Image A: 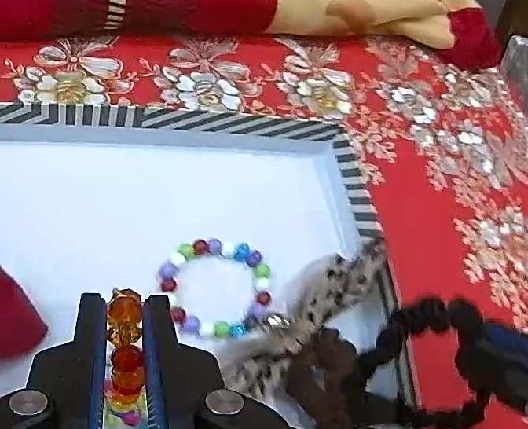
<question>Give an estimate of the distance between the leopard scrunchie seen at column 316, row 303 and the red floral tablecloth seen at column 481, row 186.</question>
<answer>About 0.253m.</answer>
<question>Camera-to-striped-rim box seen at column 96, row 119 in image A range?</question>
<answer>About 0.291m.</answer>
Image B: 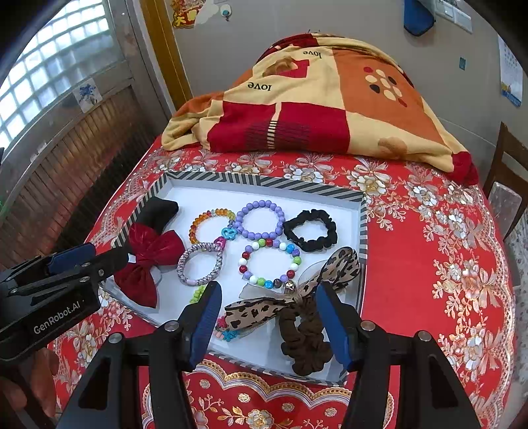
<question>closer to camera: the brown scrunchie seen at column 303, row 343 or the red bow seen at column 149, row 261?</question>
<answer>The brown scrunchie.</answer>
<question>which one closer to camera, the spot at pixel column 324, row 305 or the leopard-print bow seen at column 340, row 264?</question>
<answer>The spot at pixel column 324, row 305.</answer>
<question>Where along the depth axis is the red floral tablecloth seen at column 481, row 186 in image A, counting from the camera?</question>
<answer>About 0.440m.</answer>
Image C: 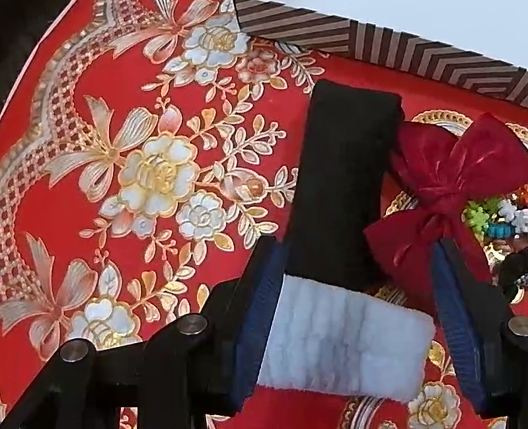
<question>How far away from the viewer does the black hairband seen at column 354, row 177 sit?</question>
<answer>About 0.187m.</answer>
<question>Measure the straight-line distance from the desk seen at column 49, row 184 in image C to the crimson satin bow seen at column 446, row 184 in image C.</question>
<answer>About 0.243m.</answer>
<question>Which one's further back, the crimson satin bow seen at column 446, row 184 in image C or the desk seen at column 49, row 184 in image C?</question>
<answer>The desk.</answer>
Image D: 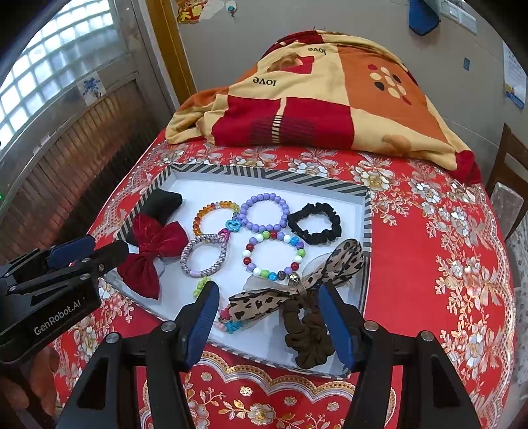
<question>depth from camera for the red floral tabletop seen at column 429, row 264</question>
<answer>About 0.204m.</answer>
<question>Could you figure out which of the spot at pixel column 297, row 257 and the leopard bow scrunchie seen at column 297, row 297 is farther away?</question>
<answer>The spot at pixel column 297, row 257.</answer>
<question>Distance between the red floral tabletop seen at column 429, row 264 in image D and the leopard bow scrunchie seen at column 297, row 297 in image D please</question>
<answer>About 0.188m.</answer>
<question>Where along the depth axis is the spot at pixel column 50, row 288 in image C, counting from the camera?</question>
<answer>About 0.226m.</answer>
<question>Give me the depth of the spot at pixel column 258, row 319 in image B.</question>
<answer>About 0.180m.</answer>
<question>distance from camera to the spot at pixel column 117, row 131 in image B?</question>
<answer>About 0.435m.</answer>
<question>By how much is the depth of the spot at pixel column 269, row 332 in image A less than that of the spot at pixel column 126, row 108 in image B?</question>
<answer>0.153m.</answer>
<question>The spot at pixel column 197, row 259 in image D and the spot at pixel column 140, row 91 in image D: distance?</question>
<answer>About 0.620m.</answer>
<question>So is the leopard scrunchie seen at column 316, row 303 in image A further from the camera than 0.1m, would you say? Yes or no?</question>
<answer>Yes.</answer>
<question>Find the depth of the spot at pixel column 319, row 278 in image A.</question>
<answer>About 0.298m.</answer>
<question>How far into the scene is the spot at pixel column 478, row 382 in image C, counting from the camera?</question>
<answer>About 0.067m.</answer>
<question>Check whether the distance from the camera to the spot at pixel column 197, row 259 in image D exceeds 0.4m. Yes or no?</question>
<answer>No.</answer>
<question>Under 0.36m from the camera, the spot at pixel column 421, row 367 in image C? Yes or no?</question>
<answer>Yes.</answer>
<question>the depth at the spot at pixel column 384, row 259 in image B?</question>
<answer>About 0.223m.</answer>
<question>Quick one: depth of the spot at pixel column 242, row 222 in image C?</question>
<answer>About 0.220m.</answer>
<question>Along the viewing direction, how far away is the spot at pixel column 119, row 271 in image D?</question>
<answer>About 0.184m.</answer>
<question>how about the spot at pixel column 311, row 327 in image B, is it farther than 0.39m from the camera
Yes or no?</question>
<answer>No.</answer>
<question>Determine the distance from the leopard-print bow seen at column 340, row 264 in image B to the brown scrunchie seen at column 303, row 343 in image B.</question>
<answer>About 0.080m.</answer>
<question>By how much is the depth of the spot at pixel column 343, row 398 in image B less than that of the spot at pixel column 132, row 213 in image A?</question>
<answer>0.149m.</answer>
